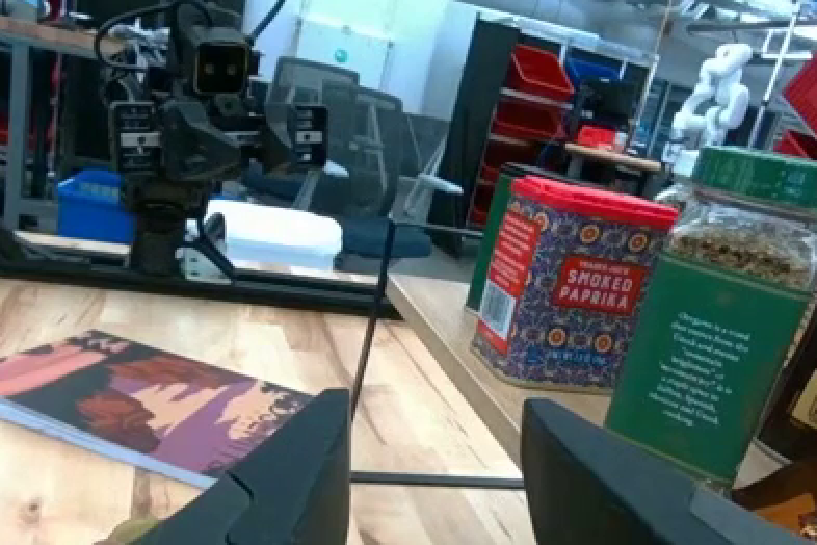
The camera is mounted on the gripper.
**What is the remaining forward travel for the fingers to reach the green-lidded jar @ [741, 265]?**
90 mm

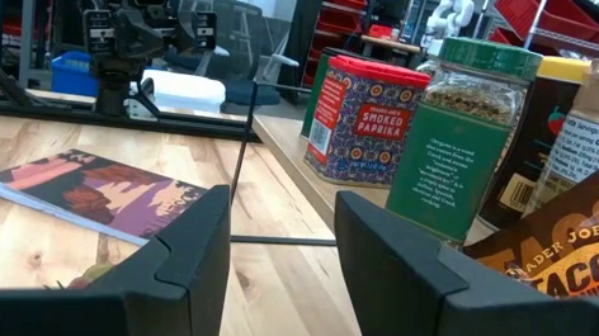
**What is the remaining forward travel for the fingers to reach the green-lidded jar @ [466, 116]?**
89 mm

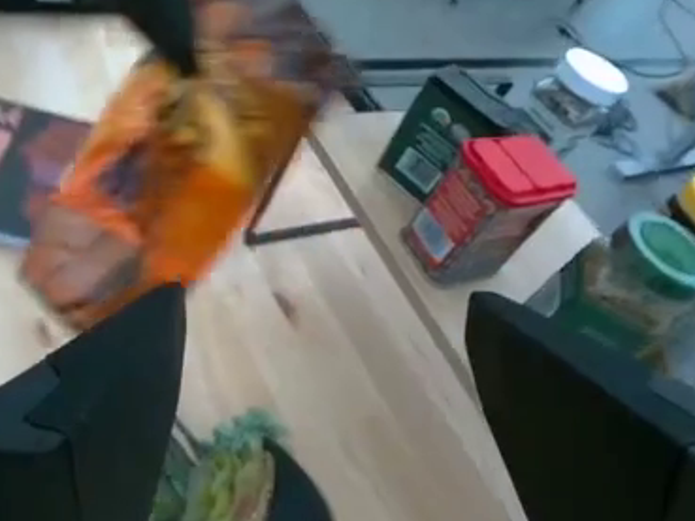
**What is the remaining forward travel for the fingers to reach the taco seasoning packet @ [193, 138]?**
57 mm

